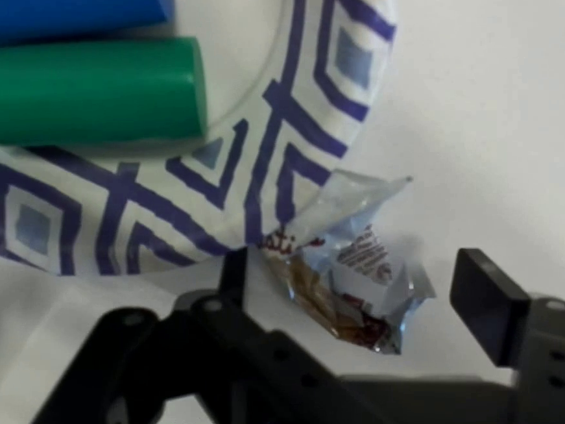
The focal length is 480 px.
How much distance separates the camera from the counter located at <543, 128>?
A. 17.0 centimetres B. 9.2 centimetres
A
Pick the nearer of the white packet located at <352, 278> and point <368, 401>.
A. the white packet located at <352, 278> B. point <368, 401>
B
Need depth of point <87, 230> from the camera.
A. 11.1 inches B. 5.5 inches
B
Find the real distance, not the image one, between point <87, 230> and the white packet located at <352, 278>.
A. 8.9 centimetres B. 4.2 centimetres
A
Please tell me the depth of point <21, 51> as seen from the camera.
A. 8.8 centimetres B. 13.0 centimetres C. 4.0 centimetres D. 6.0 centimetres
B
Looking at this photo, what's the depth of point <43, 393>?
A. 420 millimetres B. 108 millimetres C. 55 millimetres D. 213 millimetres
D
